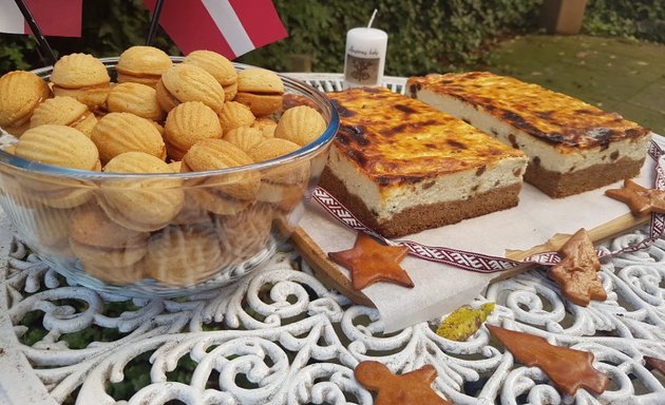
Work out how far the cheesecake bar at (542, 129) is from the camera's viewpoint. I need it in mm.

689 mm

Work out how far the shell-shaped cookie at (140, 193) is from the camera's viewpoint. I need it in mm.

449 mm

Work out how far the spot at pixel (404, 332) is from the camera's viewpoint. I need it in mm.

520 mm

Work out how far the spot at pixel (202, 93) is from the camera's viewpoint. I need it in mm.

518 mm

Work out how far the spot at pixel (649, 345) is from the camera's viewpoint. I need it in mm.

519 mm

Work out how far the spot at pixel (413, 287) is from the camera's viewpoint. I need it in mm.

545 mm

